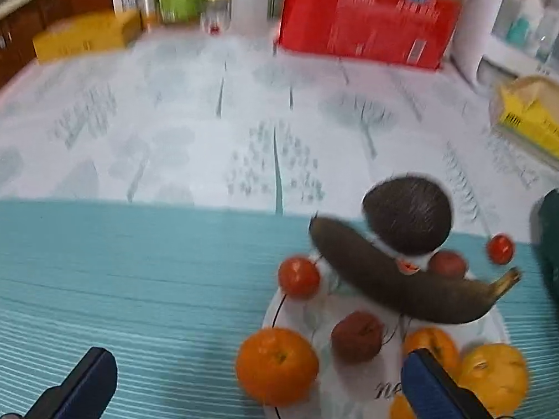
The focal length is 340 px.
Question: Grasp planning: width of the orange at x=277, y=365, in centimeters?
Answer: Something like 4.4 cm.

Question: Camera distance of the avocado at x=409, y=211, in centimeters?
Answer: Roughly 22.0 cm from the viewpoint.

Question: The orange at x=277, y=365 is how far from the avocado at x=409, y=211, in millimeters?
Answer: Close to 139 mm.

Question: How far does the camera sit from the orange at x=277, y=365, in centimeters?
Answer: Roughly 17.0 cm from the viewpoint.

